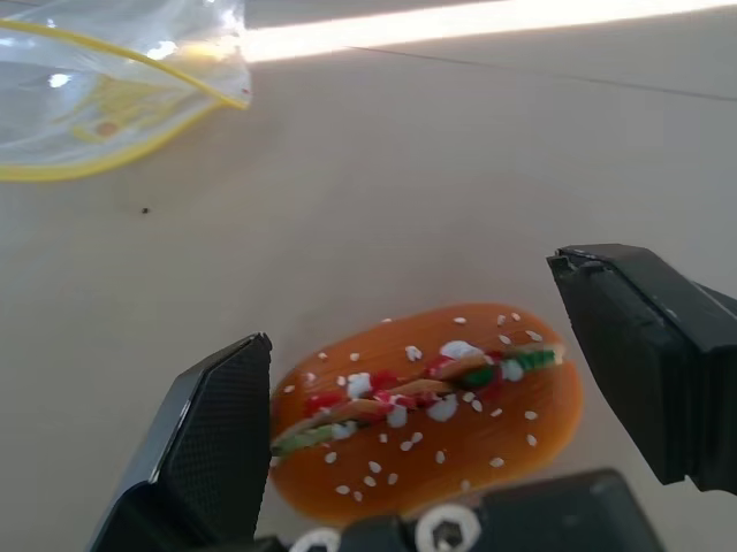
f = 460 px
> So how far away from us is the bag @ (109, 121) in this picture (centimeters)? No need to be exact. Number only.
20
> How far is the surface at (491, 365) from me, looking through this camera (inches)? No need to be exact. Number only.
4
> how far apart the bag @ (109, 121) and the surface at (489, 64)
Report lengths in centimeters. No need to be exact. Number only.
19
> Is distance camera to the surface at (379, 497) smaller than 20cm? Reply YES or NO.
YES
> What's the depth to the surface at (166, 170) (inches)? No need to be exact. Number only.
7
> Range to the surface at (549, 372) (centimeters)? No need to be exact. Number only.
10
